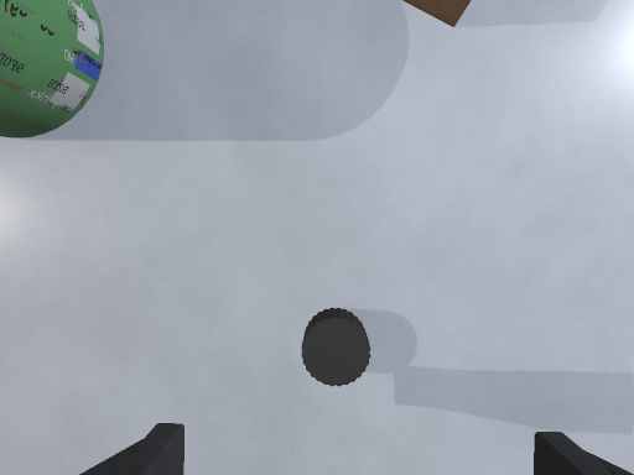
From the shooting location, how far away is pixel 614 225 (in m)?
0.166

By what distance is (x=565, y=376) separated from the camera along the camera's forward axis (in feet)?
0.554

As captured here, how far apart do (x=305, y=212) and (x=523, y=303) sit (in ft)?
0.322

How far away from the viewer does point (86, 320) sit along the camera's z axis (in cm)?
17.4

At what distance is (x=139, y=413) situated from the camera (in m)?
0.175

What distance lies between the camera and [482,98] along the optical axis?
166 mm

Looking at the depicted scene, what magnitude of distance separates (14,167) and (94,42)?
6.4 centimetres

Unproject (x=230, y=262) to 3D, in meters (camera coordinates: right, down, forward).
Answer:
(-0.036, 0.011, 0.171)

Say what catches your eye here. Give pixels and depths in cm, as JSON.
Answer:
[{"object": "cap", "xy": [336, 346], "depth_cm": 15.3}]

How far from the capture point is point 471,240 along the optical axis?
0.168m

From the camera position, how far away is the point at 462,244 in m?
0.168

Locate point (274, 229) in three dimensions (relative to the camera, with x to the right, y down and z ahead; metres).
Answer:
(-0.018, -0.003, 0.170)

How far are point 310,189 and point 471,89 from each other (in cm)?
7.8

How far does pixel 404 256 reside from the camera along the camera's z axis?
0.169 metres

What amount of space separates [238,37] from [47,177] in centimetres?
10.0
